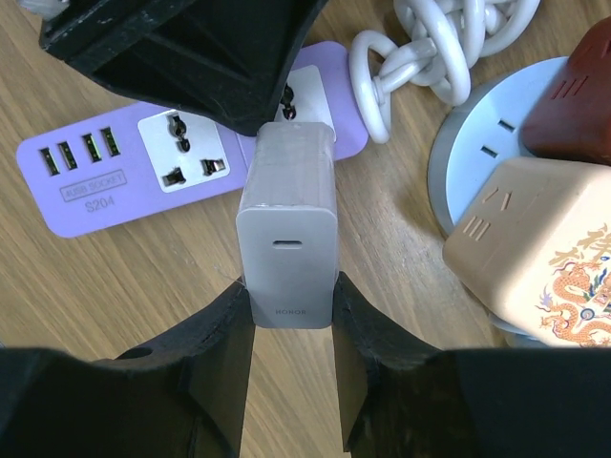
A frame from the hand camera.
Input: I'd like the distance from the camera to the white charger seen at (286, 239).
A: 19 centimeters B: 6 centimeters C: 4 centimeters D: 11 centimeters
Output: D
Input: Point (45, 217) is how far from the camera?
A: 18 centimeters B: 7 centimeters C: 27 centimeters D: 11 centimeters
Output: A
Input: distance camera point (276, 225)
A: 21 centimeters B: 11 centimeters C: 6 centimeters D: 41 centimeters
Output: B
